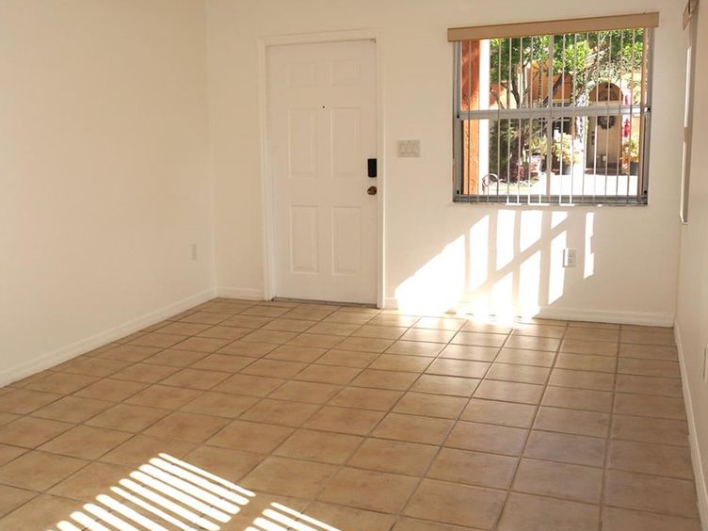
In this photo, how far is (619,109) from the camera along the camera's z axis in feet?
18.1

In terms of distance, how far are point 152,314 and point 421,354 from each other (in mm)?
2016

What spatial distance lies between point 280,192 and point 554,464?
3.65 metres

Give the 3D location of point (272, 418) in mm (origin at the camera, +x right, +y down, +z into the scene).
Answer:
(-396, 741, 3858)

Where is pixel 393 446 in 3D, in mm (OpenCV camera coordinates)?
(166, 790, 3528)

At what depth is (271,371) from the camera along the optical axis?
4623mm

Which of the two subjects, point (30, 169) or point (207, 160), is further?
point (207, 160)

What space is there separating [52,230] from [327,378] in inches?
73.7

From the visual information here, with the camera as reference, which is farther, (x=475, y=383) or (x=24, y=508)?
(x=475, y=383)

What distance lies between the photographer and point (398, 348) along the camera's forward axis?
512 centimetres

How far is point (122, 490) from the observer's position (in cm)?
307

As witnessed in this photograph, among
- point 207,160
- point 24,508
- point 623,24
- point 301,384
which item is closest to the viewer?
point 24,508

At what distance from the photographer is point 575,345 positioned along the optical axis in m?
5.16

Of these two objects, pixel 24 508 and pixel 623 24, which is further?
pixel 623 24

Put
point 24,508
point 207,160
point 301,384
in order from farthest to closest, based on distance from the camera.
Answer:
point 207,160 > point 301,384 > point 24,508

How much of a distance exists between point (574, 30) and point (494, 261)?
164 centimetres

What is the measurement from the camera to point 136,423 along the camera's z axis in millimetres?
3779

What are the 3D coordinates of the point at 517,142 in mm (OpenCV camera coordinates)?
(1129, -858, 5726)

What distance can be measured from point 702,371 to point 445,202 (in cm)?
283

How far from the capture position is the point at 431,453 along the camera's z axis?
3457 millimetres

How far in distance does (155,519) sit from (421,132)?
378 cm

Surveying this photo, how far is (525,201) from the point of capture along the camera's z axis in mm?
5782

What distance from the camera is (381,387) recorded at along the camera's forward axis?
434 centimetres
